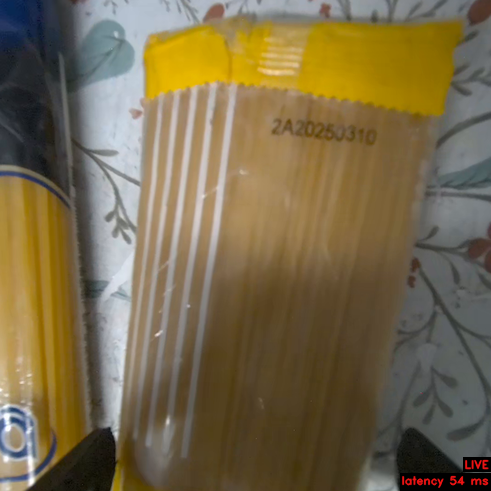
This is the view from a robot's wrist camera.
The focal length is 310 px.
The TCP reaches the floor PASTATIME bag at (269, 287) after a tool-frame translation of 0cm to the right, 5cm up and 1cm forward.
